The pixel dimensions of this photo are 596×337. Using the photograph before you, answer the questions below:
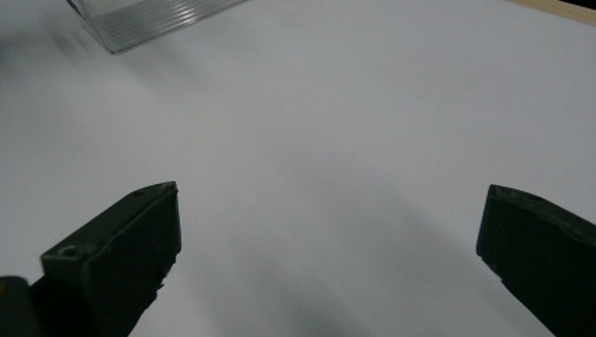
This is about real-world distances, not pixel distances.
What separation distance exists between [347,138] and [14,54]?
35.7 cm

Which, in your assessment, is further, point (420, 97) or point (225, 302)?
point (420, 97)

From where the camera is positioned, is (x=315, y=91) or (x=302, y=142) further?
(x=315, y=91)

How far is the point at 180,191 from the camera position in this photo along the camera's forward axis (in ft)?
0.646

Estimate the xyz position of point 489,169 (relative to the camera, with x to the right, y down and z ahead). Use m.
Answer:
(0.123, 0.000, 0.193)

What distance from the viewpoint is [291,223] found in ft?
0.584

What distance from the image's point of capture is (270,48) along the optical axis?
0.961 ft

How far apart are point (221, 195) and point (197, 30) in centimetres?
21.7

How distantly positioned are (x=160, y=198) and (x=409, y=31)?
0.298m

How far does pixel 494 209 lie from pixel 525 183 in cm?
13.2

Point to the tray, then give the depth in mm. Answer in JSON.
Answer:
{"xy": [139, 21], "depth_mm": 340}

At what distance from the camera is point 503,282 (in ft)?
0.269

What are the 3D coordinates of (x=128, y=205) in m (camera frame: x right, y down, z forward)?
(-0.041, 0.009, 0.074)

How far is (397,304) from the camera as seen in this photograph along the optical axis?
148 mm

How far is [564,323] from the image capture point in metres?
0.066

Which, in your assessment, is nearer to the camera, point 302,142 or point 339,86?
point 302,142

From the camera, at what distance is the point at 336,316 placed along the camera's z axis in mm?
146

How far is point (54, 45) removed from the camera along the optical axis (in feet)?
1.052
